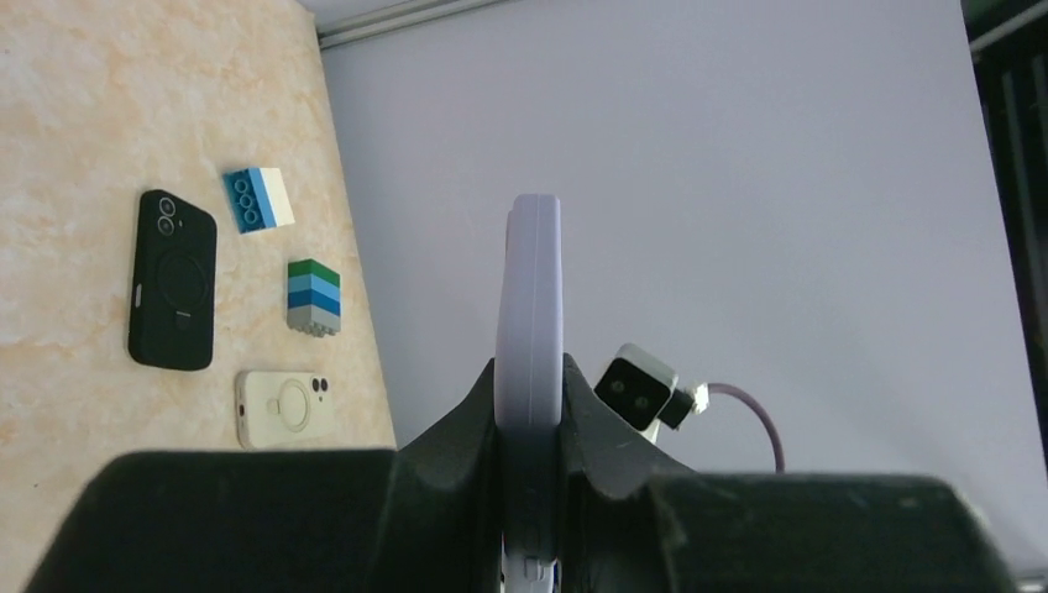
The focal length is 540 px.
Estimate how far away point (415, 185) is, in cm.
87.2
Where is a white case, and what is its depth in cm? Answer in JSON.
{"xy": [286, 407], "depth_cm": 56.6}
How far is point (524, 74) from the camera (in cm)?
83.9
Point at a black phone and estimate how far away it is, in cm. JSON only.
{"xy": [172, 284], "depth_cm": 44.6}
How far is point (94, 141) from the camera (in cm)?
41.2
